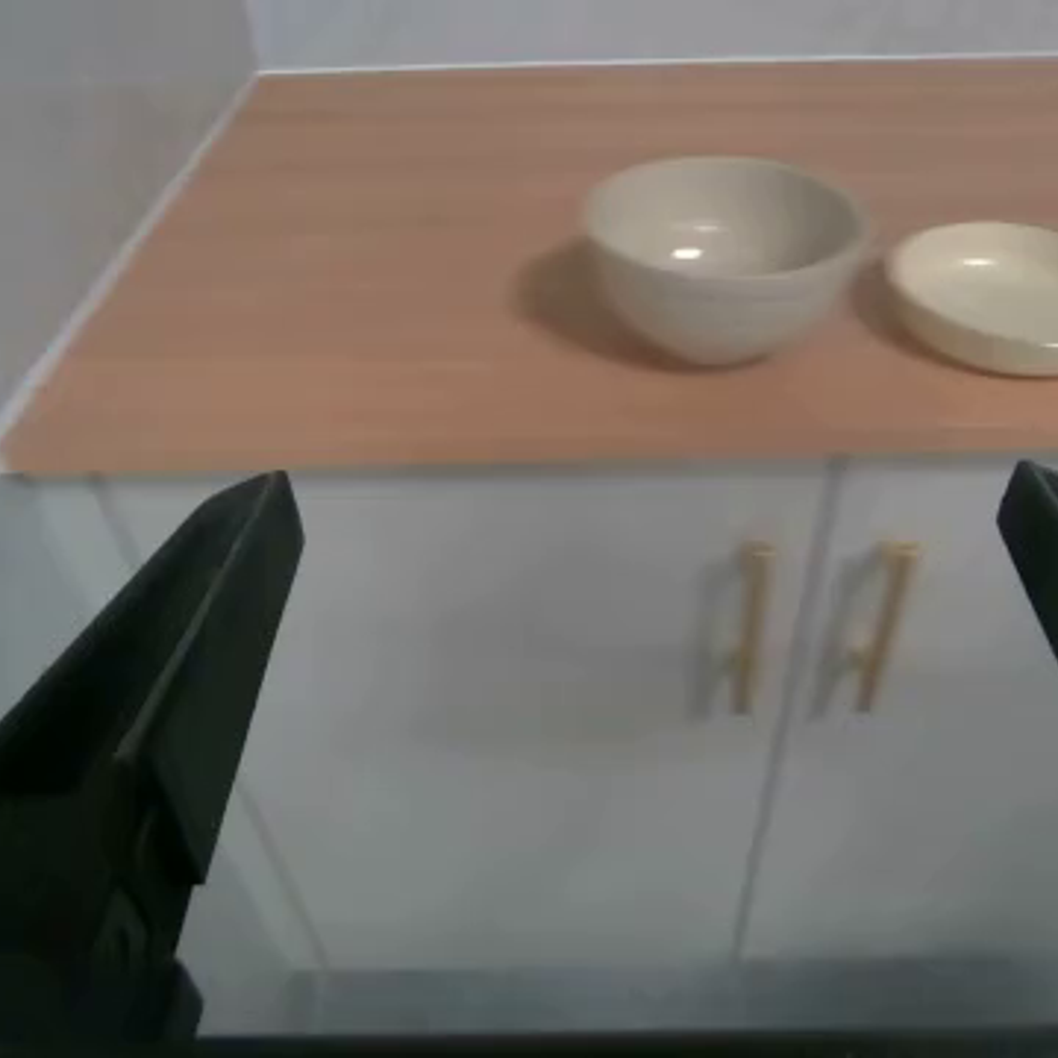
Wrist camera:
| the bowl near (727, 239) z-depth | 0.54 meters |
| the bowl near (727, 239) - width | 0.12 meters |
